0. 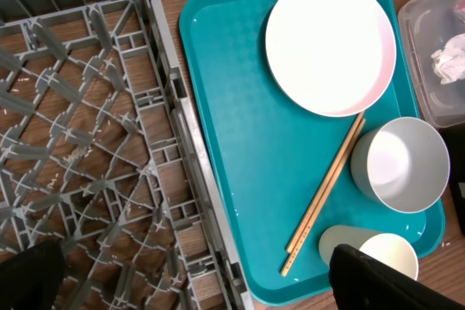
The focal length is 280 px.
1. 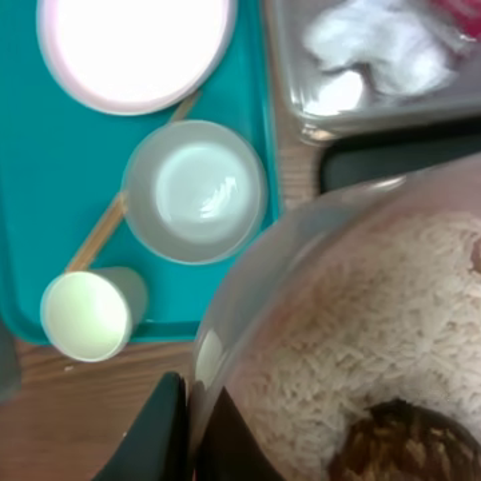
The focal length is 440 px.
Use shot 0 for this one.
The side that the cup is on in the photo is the right.
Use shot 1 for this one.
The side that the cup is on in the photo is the left.
